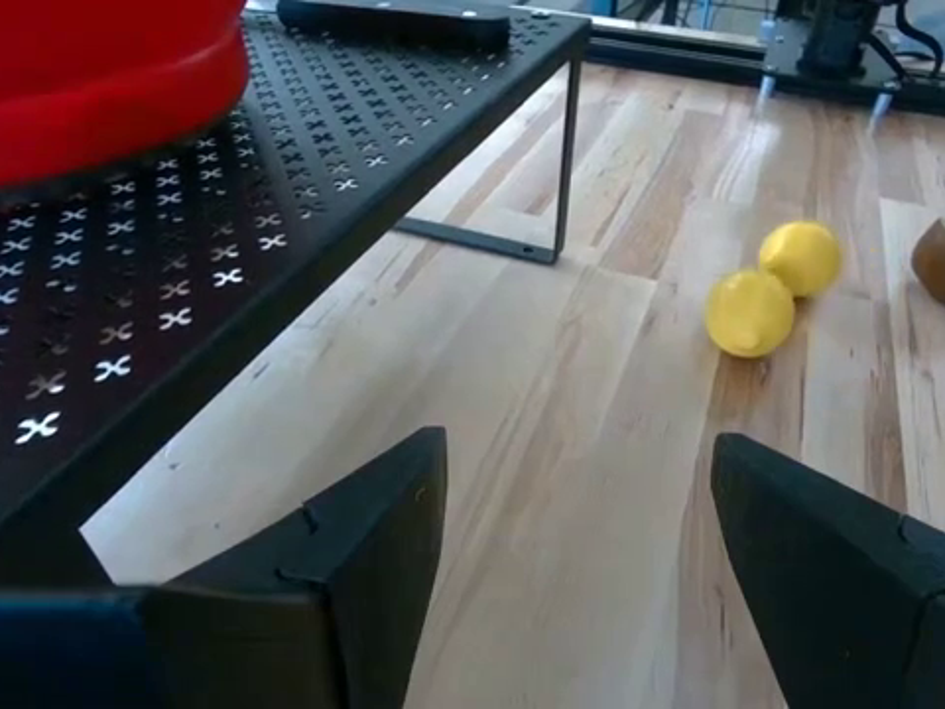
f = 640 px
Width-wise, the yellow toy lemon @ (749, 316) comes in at 4.3 centimetres.
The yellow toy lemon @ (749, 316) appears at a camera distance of 31.3 centimetres.
